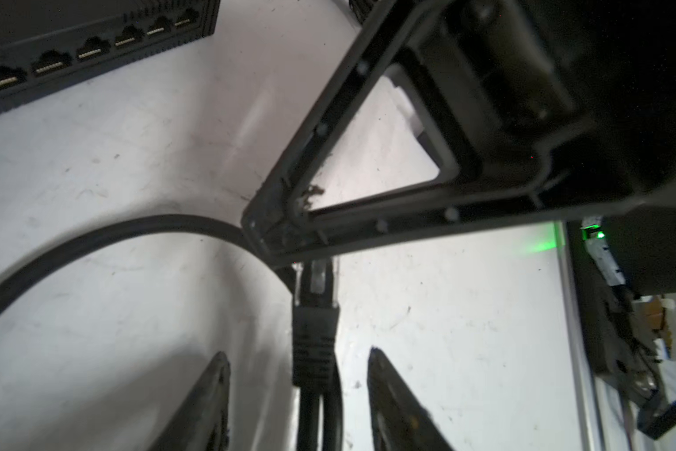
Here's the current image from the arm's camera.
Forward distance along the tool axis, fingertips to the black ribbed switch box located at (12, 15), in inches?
The black ribbed switch box located at (12, 15) is 1.7 inches ahead.
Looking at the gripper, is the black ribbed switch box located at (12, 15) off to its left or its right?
Pretty sure it's left.
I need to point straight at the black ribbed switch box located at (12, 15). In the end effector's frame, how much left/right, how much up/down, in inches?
Aligning the claw with the black ribbed switch box located at (12, 15) in gripper coordinates takes 3.4 inches left and 3.6 inches up.
